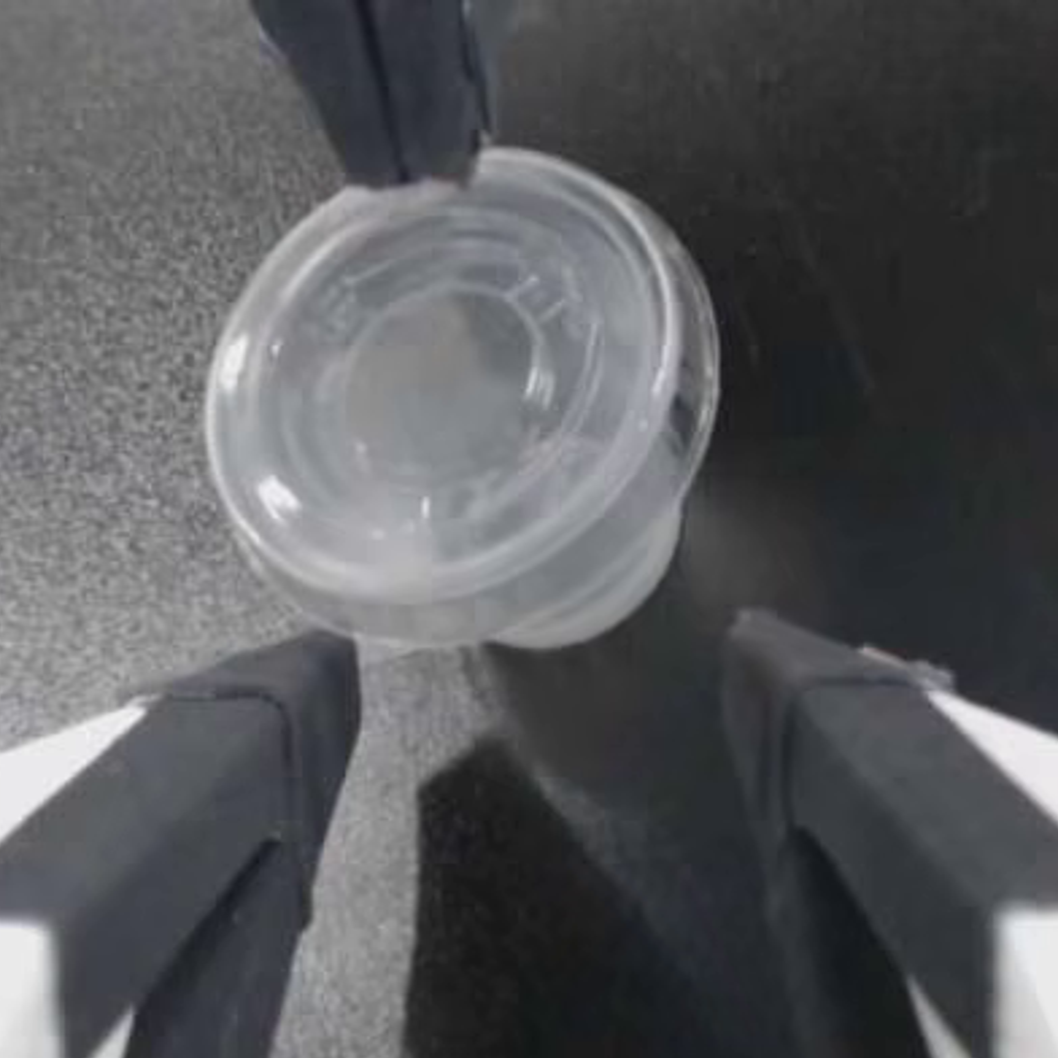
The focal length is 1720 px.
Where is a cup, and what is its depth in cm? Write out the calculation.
Pixel: (460, 392)
Opposite edges: (206, 399), (716, 399)
Size in pixels = 716 - 206 = 510 px
True size ≈ 4.3 cm
Distance from the camera = focal length × true size / size in pixels = 1720 × 4.3 / 510 = 14.5 cm
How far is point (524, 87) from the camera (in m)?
0.19
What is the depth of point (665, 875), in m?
0.15
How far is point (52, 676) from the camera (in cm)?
18.6
